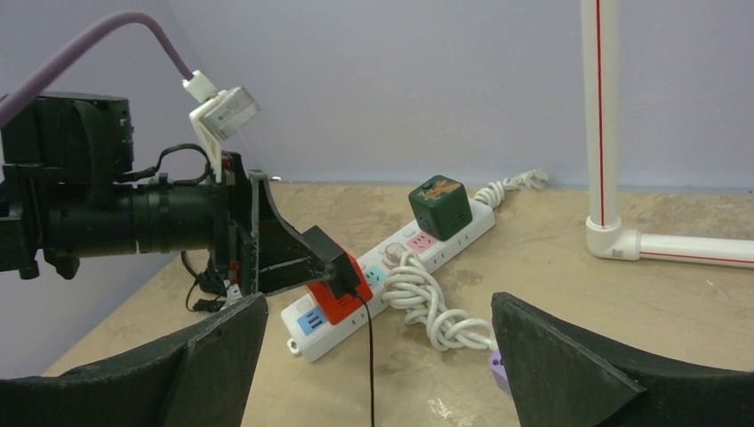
Query: would 30 cm of forward travel leave the gripper short of the long white pastel-outlet power strip located at column 317, row 335
Result: nope
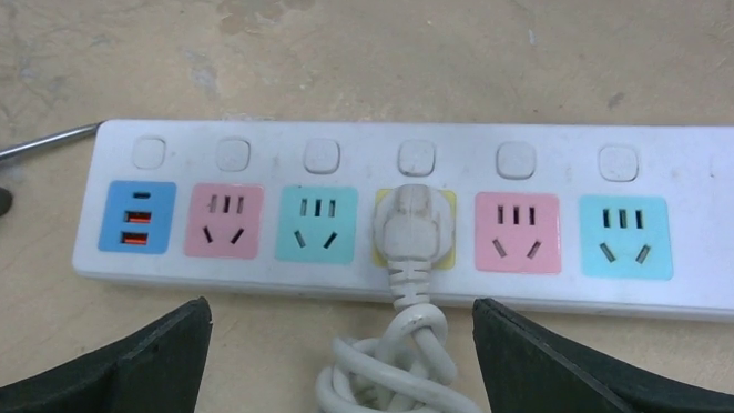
Query: would 1.6 cm of forward travel leave the gripper short of the plug located at column 413, row 224
Result: yep
